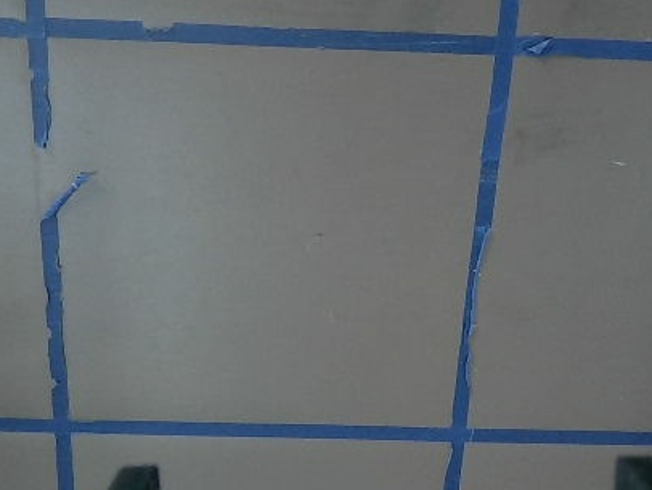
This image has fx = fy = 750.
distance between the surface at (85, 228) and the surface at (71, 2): 0.123 metres
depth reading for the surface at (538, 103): 0.401 metres
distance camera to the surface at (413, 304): 0.442 metres
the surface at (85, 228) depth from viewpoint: 0.419 metres
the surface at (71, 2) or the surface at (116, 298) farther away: the surface at (116, 298)
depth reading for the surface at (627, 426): 0.476 metres
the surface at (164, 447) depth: 0.472 metres
